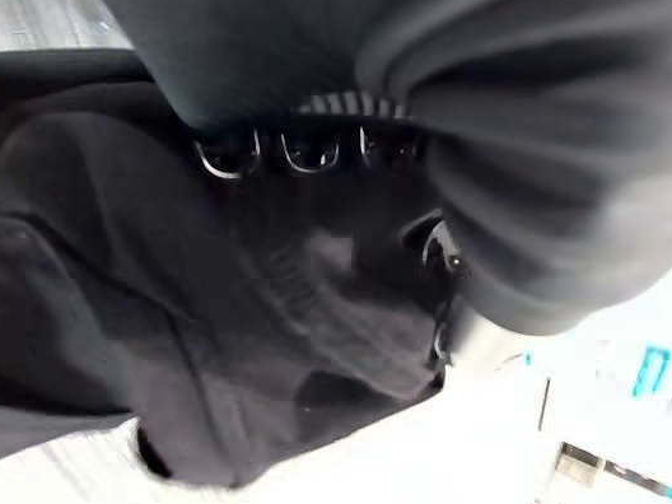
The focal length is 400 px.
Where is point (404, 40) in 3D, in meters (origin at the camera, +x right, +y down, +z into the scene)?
(0.009, -0.026, 0.051)

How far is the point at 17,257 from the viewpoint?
10.6cm

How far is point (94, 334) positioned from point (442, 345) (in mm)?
111

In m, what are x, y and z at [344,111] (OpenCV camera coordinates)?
(0.002, -0.027, 0.079)

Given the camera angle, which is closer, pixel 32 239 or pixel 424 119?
pixel 424 119

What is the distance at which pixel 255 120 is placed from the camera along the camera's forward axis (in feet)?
0.27

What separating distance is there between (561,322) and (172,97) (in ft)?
0.27

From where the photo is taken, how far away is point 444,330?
120mm

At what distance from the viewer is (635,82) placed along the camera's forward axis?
0.133 feet

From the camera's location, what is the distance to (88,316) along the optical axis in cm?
12.5

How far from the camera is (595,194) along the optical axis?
0.05 metres

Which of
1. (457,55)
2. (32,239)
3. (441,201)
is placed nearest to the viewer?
(457,55)

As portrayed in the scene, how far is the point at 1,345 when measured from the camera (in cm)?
11.5

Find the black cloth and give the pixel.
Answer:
(135, 284)

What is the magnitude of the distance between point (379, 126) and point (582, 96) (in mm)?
68

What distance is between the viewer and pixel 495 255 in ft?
0.21
